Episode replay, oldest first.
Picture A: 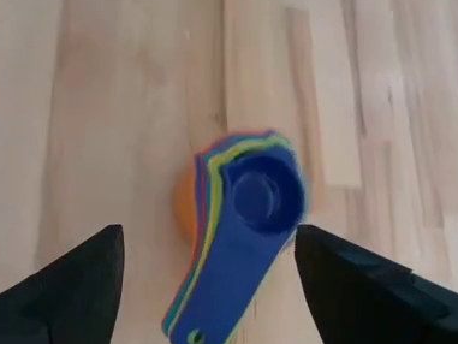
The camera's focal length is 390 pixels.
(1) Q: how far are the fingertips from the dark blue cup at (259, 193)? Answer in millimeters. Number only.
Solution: 142
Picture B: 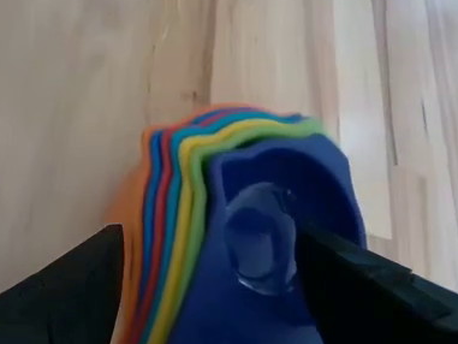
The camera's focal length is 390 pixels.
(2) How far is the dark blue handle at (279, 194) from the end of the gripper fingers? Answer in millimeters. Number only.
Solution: 25
